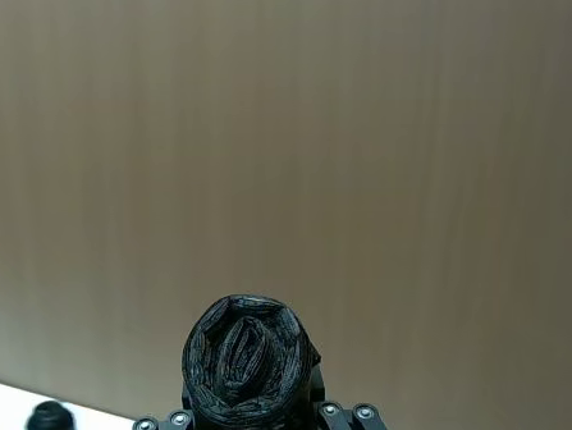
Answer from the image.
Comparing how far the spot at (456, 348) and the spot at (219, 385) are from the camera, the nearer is the spot at (219, 385).
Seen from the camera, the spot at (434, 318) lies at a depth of 48 centimetres.
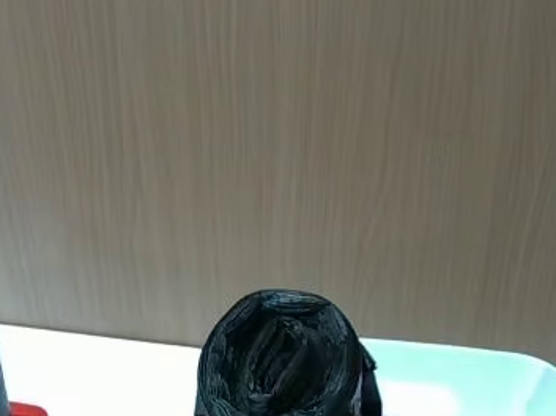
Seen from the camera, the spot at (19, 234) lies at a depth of 53 centimetres.
